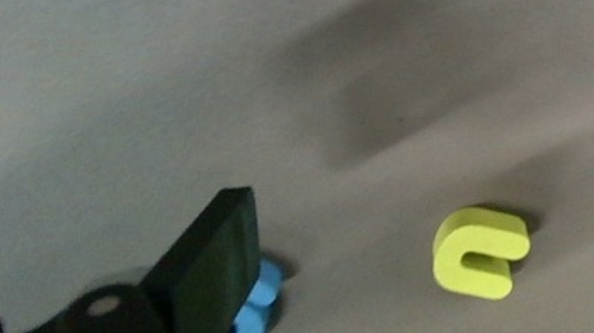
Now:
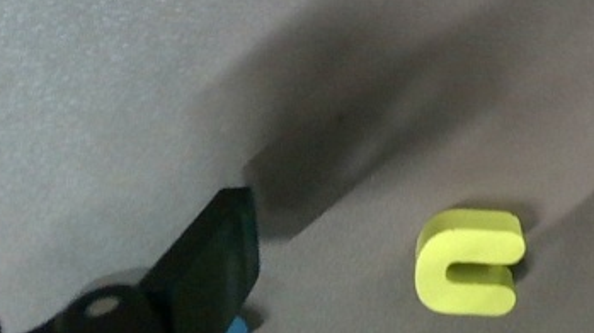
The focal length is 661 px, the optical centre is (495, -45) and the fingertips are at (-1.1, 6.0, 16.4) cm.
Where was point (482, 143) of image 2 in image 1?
[493, 138]
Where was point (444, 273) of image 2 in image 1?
[459, 260]
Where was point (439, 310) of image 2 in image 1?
[449, 290]
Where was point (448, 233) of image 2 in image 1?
[467, 229]
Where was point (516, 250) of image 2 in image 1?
[522, 248]
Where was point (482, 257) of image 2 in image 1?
[493, 251]
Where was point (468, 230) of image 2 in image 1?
[481, 228]
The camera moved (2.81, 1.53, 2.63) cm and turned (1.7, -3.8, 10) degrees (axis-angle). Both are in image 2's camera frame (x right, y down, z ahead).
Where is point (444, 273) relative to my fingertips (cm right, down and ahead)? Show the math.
In image 1: (459, 260)
Lens distortion: small
With the camera's turn undone = (459, 260) rotated by (-1.7, 3.8, -10) degrees = (559, 282)
Disparity in x = 559 − 444 = 115 px
Pixels from centre = 559 − 495 = 64 px
Depth = (focal length × move right − pixels from centre × move ahead) / disparity = (661 × 2.81 − 64 × 2.63) / 115 = (1857.41 − 168.32) / 115 = 1689.09 / 115 = 14.7 cm
Right of the camera = (x − centre x) × depth / focal length = (444 − 495) × 14.7 / 661 = -1.1 cm
Down from the camera = (y − centre y) × depth / focal length = (273 − (-45)) × 14.7 / 661 = 7.1 cm
From the fingertips = (right, down, depth) − fingertips = (-1.1, 7.1, 14.7) − (-1.1, 6.0, 16.4) = (0.0, 1.1, -1.7) cm
Would closing now pinch that exact spot? yes
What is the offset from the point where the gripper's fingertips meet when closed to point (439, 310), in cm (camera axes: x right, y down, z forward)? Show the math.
In image 1: (449, 290)
Lens distortion: small
With the camera's turn undone = (449, 290) rotated by (-1.7, 3.8, -10) degrees = (554, 314)
Disparity in x = 554 − 439 = 115 px
Pixels from centre = 554 − 495 = 59 px
Depth = (focal length × move right − pixels from centre × move ahead) / disparity = (661 × 2.81 − 59 × 2.63) / 115 = (1857.41 − 155.17) / 115 = 1702.24 / 115 = 14.8 cm
Right of the camera = (x − centre x) × depth / focal length = (439 − 495) × 14.8 / 661 = -1.3 cm
Down from the camera = (y − centre y) × depth / focal length = (310 − (-45)) × 14.8 / 661 = 7.9 cm
From the fingertips = (right, down, depth) − fingertips = (-1.3, 7.9, 14.8) − (-1.1, 6.0, 16.4) = (-0.2, 1.9, -1.6) cm
Would closing now pinch that exact spot? no
